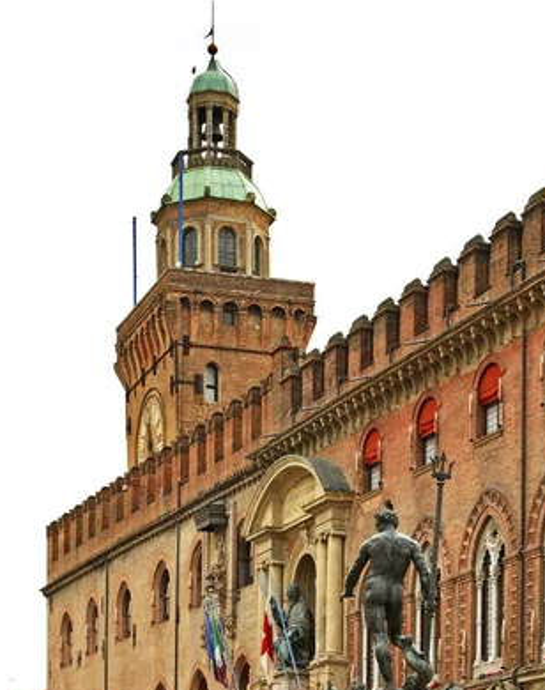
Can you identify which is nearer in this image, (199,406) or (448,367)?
(448,367)

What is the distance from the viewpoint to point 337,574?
41.7 meters

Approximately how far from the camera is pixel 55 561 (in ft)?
209

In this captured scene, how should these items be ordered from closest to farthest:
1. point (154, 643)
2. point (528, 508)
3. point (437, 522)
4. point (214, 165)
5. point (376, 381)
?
point (437, 522) → point (528, 508) → point (376, 381) → point (154, 643) → point (214, 165)

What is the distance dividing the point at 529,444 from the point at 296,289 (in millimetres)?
27446

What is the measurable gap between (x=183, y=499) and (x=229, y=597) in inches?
193

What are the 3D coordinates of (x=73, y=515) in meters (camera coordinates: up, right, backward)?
(-5.02, -5.85, -62.06)

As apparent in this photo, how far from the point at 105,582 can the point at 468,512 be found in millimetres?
22863

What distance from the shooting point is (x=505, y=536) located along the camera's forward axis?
35044 millimetres

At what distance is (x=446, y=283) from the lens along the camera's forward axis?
38.2m

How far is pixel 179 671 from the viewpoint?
2000 inches

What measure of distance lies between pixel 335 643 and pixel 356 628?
753 mm

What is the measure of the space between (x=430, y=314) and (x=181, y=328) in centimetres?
2135

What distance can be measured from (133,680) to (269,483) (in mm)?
11891

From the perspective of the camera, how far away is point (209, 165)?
63.6m

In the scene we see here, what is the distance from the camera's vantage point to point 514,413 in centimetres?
3521

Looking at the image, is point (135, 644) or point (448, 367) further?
point (135, 644)

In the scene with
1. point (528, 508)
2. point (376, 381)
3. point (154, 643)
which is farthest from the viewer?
point (154, 643)

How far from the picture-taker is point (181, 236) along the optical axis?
200ft

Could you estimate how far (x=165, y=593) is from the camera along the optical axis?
52903mm

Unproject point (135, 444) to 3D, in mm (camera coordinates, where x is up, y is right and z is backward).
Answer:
(-2987, -4096, -63103)

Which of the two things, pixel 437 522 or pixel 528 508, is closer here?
pixel 437 522

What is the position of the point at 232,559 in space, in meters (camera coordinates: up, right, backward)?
(-4.84, -0.90, -47.47)
